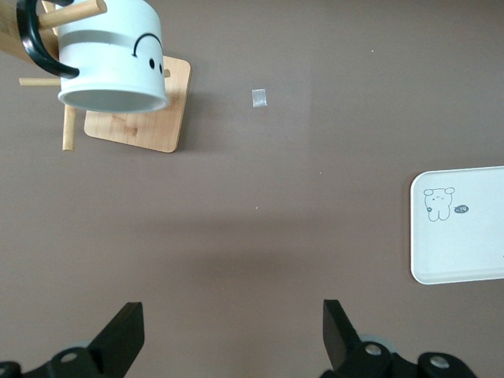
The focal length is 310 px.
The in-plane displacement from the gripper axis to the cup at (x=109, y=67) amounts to 11.2 centimetres left and 15.9 centimetres up.
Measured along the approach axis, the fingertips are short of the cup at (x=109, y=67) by 10.4 centimetres.
